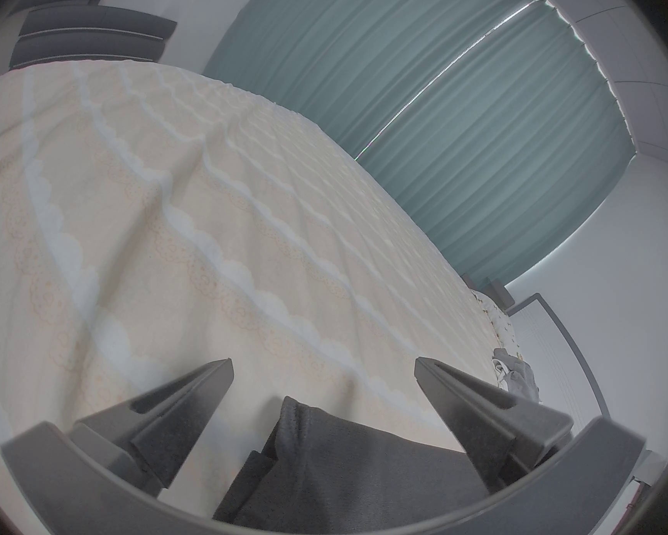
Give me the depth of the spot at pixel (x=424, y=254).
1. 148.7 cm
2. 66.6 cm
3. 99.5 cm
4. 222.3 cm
2. 66.6 cm
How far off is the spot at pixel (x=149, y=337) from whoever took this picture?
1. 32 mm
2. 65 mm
2. 65 mm
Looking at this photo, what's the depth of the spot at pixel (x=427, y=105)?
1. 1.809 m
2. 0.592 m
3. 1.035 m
3. 1.035 m
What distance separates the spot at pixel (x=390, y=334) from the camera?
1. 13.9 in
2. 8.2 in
2. 8.2 in
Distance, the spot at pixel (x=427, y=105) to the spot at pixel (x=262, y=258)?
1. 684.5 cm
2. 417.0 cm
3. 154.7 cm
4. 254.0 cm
3. 154.7 cm
